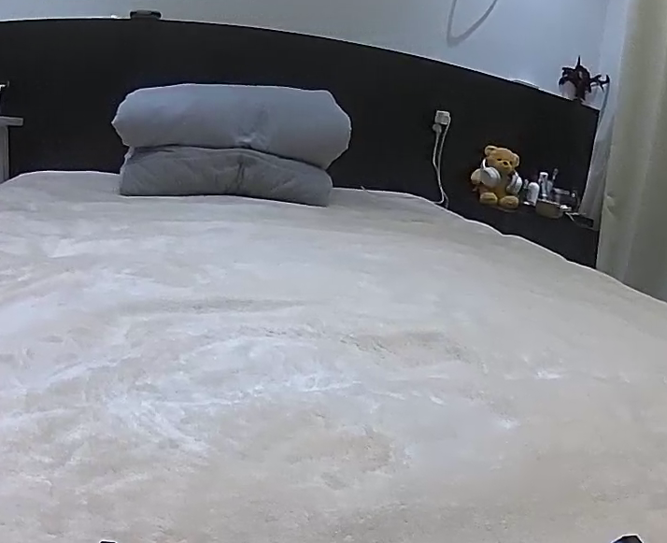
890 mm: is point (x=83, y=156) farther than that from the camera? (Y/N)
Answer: Y.
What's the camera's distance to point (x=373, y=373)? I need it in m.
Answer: 0.442 m.
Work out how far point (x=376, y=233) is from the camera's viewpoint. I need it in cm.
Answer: 122.4 cm.
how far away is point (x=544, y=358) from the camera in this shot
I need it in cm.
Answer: 54.1 cm.
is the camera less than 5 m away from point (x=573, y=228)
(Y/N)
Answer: Y.
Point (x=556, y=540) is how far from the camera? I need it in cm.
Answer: 27.7 cm.
